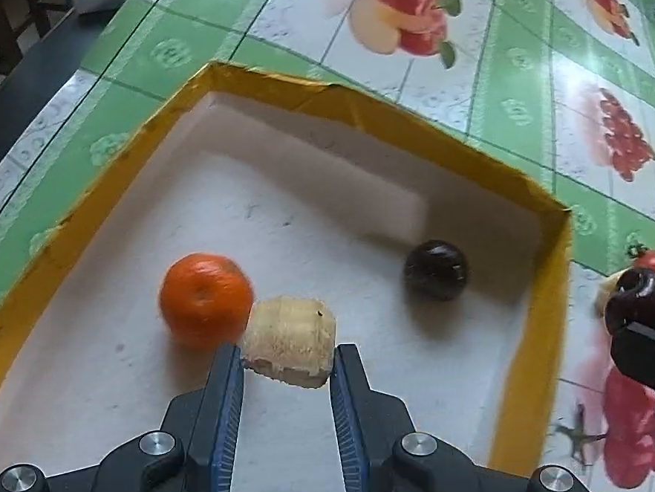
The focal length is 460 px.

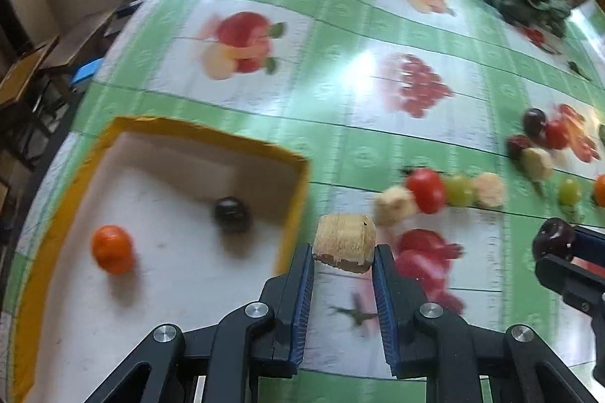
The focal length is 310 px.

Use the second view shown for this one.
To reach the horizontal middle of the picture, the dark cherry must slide left.
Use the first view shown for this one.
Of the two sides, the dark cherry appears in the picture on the right.
